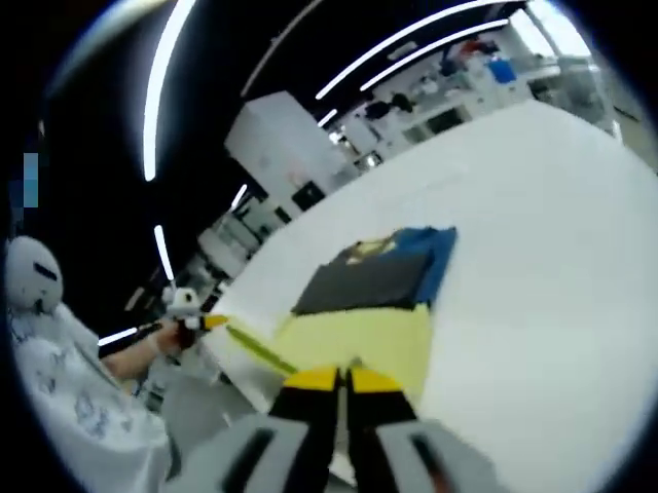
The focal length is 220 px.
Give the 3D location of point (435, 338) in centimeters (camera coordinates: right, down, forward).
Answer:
(10.9, 8.2, 21.5)

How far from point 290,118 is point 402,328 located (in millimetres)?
3527

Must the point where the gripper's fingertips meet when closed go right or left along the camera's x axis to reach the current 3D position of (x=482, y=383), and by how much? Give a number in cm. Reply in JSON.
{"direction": "right", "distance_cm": 11.8}

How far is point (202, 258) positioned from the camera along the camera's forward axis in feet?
17.644

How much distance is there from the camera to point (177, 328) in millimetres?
370

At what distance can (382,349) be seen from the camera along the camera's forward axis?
0.254 meters

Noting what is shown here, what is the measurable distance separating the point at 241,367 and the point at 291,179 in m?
2.951

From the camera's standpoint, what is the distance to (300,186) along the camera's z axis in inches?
117.16

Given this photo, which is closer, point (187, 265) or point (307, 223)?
point (307, 223)

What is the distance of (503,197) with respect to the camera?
0.280 meters

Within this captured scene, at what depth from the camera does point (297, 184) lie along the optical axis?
2976mm

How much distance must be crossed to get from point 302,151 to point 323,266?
2.805 meters

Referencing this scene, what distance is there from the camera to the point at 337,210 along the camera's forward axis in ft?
3.235

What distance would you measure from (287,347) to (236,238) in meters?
6.397

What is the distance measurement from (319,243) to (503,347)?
27.03 inches

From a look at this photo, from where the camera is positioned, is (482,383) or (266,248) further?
(266,248)

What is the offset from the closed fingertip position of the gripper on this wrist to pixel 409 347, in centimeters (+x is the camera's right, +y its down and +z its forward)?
(7.2, 4.2, 10.3)

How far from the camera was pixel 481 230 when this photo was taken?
274 mm

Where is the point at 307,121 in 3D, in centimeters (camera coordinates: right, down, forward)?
(-50.7, -236.2, 294.1)

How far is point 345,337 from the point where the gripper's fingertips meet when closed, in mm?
196

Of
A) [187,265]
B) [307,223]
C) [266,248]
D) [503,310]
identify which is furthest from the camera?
[187,265]

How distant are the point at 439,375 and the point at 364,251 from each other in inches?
12.81

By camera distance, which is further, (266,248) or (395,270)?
(266,248)

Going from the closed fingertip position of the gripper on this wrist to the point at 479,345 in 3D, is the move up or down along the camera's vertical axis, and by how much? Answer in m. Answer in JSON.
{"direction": "down", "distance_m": 0.025}

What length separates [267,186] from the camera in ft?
10.712

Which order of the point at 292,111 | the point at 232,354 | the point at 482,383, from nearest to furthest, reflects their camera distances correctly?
the point at 482,383, the point at 232,354, the point at 292,111

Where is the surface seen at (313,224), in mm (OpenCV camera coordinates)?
(-136, -217, 1123)
